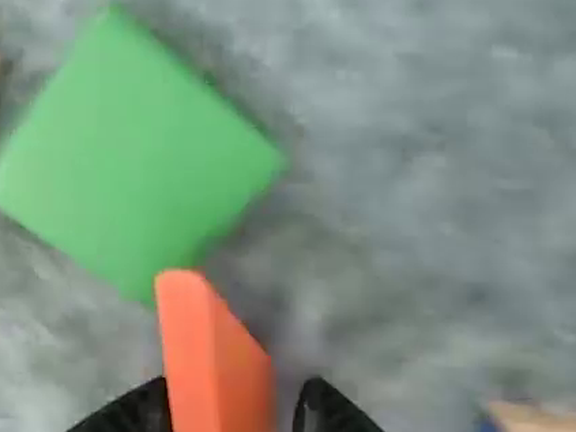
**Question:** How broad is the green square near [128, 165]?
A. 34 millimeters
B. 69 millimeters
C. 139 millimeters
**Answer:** A.

